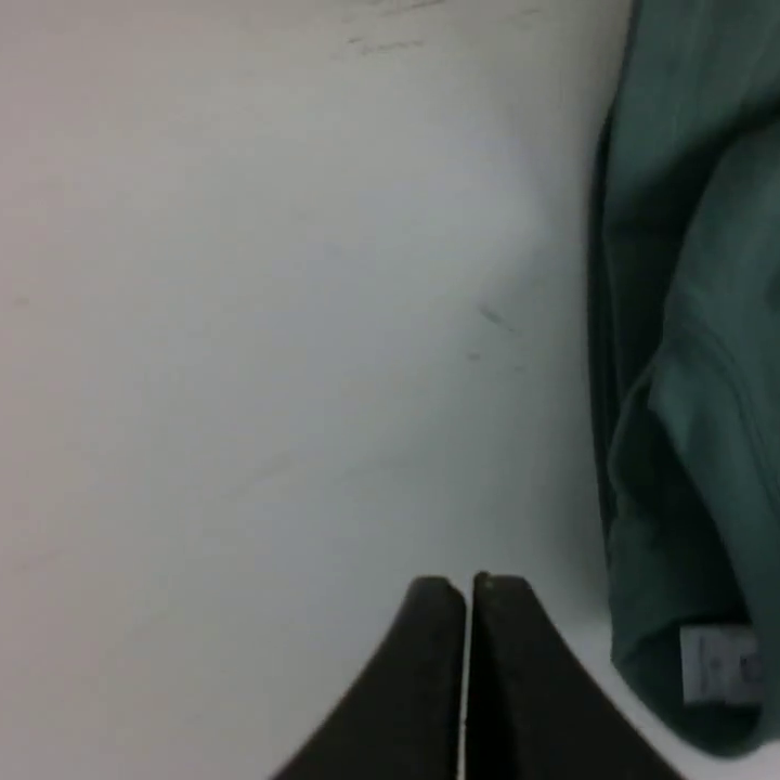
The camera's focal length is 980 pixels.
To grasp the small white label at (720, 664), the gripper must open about 2.0 cm.
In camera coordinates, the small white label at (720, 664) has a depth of 26.1 cm.
